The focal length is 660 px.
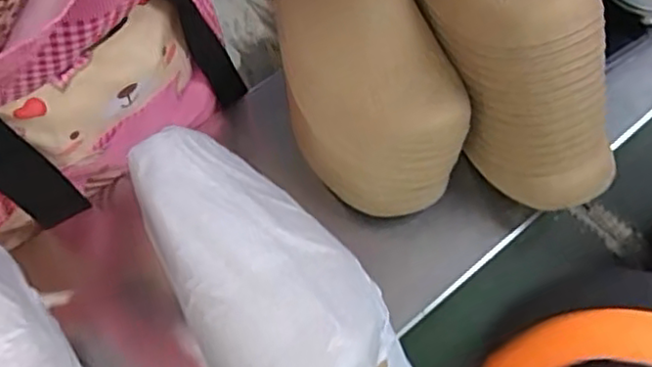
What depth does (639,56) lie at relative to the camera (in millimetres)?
531

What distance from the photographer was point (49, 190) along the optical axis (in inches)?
16.52

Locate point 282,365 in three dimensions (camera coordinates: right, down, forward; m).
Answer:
(-0.022, 0.093, 0.355)

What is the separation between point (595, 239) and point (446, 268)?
11.2cm

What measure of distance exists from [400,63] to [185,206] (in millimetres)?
160

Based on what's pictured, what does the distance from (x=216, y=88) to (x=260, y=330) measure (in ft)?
0.82

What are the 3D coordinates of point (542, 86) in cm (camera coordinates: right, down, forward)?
(12.5, -5.6, 37.6)

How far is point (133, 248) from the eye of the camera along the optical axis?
548 millimetres

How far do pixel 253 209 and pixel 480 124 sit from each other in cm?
15.9

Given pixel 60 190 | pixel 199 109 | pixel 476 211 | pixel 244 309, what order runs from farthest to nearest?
pixel 199 109, pixel 476 211, pixel 60 190, pixel 244 309

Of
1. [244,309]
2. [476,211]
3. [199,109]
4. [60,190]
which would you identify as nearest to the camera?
[244,309]

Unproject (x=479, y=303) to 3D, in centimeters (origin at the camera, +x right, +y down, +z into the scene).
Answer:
(11.2, 8.7, 48.9)

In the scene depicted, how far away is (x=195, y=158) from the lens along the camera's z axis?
0.42m

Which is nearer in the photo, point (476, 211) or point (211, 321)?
point (211, 321)

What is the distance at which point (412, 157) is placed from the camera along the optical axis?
404 millimetres

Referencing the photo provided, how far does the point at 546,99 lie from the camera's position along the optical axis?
0.38 meters

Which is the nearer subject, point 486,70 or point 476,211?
point 486,70

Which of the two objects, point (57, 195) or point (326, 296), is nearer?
point (326, 296)

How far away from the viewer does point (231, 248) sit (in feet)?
1.27

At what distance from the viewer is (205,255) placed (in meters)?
0.39

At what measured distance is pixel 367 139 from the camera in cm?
42.3

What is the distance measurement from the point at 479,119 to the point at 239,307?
0.20m

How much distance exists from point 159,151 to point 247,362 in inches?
5.40
